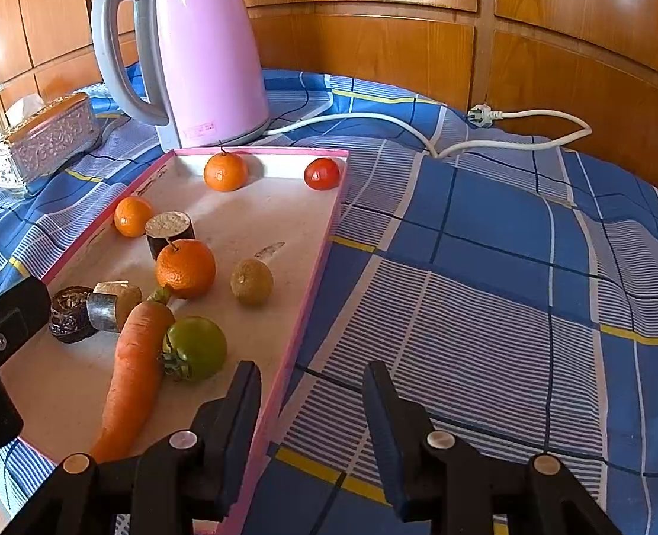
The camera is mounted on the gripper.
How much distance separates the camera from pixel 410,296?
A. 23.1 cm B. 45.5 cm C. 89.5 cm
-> A.
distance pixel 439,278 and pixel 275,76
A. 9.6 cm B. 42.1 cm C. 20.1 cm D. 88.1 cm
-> B.
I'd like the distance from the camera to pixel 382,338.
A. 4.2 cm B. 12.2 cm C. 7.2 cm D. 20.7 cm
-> D.
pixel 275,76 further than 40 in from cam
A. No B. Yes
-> A.
